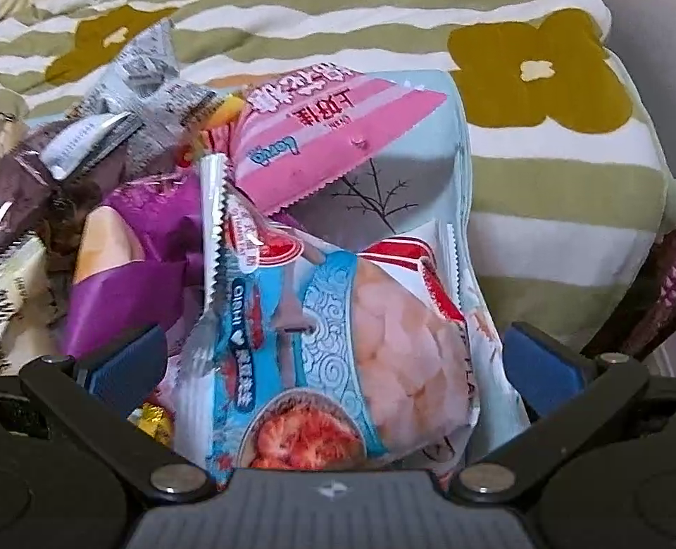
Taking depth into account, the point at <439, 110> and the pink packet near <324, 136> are 0.063 m apart.
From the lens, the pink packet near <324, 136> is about 0.239 m away.
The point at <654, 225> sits 0.525 m from the camera.
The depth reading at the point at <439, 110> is 0.254 m.
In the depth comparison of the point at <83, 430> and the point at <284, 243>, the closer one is the point at <83, 430>.
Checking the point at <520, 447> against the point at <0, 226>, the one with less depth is the point at <520, 447>.
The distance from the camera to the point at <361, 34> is 0.693 m.
